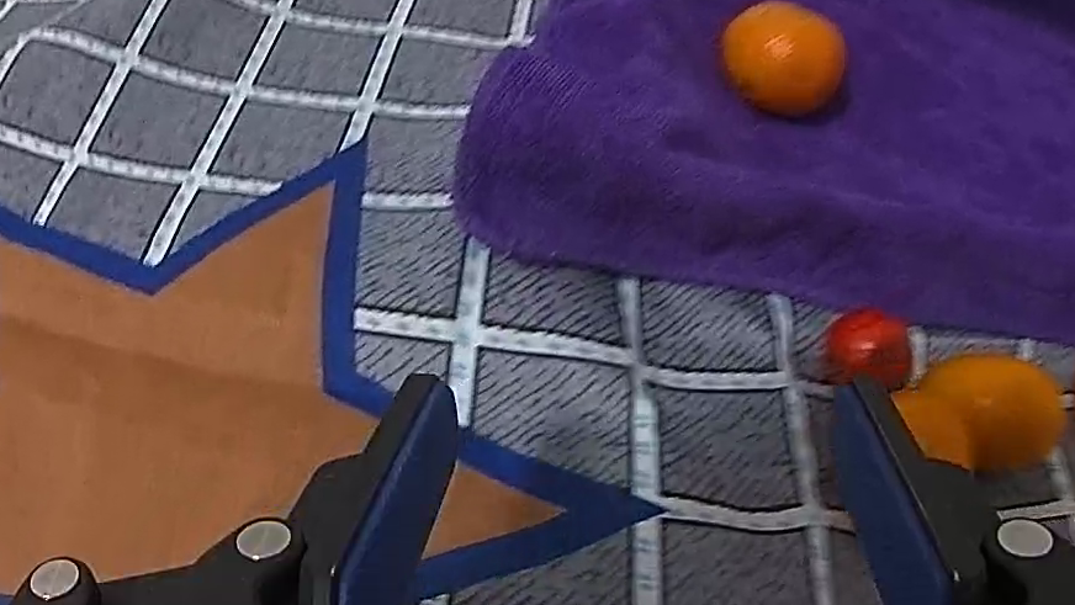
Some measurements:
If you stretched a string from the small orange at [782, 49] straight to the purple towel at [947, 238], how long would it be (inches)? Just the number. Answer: 3.3
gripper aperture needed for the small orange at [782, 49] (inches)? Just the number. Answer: 1.7
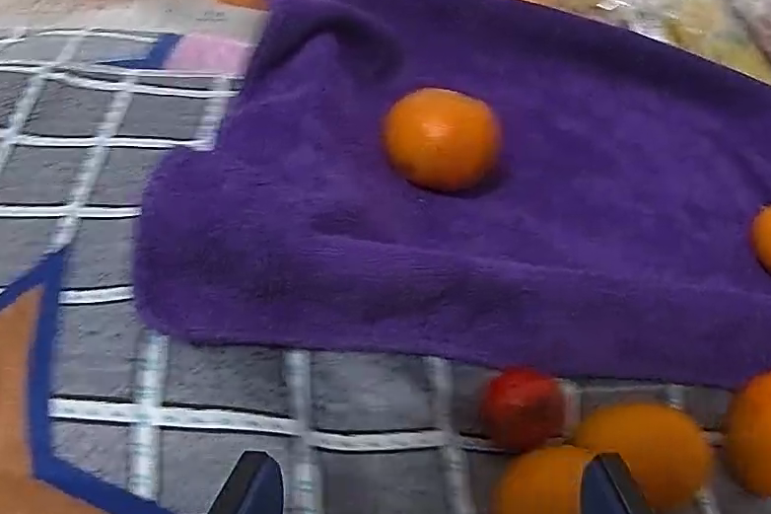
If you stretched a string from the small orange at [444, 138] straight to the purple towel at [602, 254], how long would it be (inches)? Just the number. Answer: 3.0
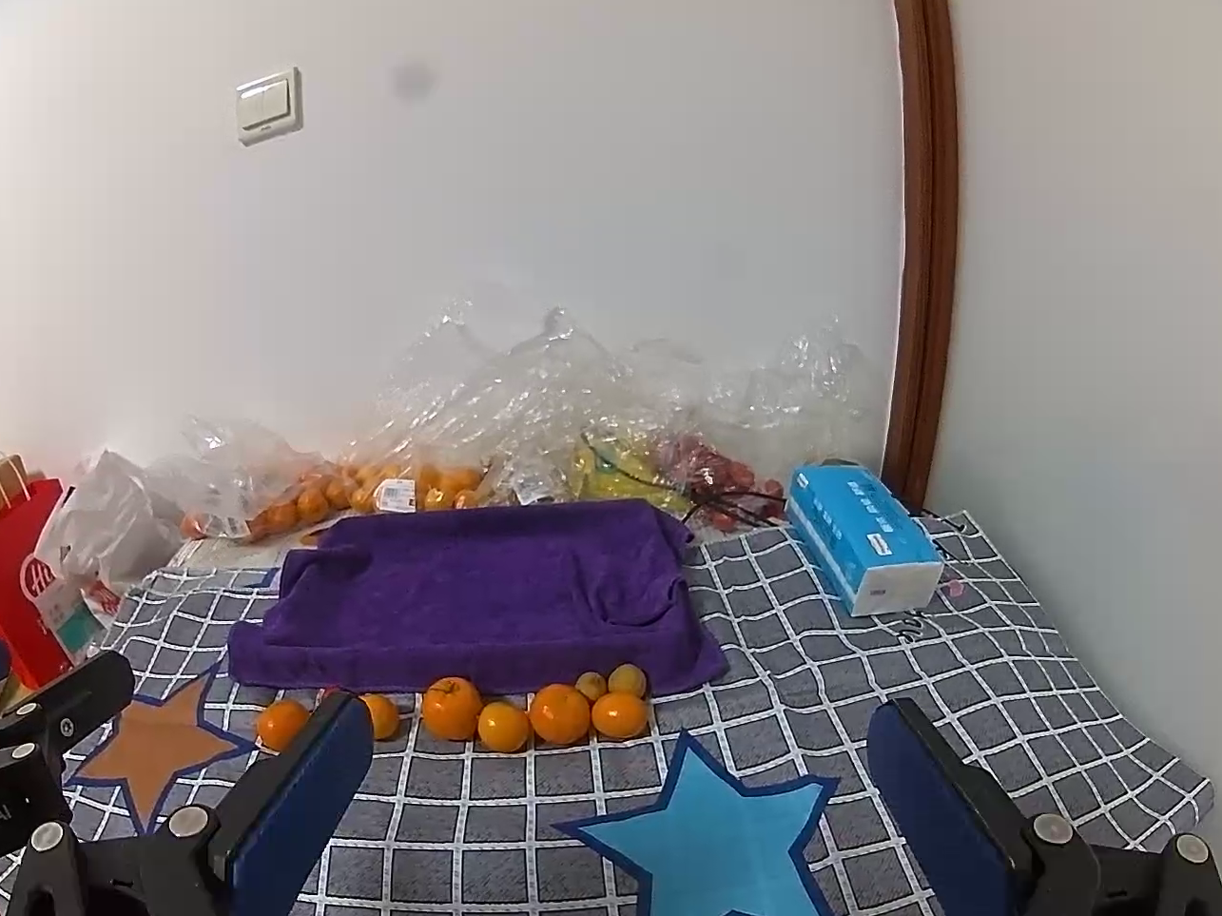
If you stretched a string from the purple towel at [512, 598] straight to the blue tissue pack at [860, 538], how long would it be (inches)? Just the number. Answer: 11.9
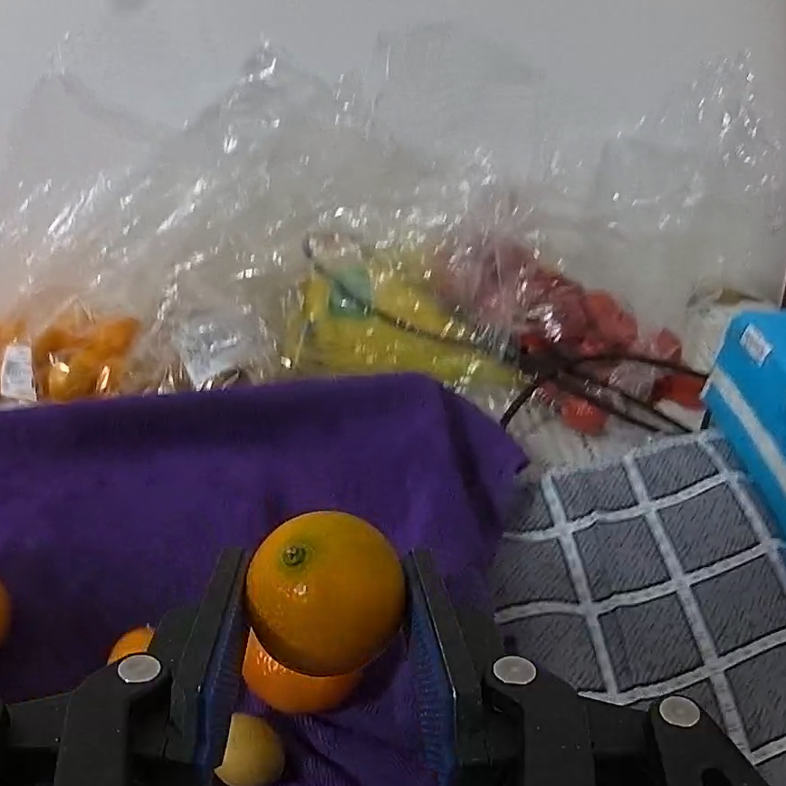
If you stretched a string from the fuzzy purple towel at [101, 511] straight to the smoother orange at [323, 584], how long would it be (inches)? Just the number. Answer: 8.0
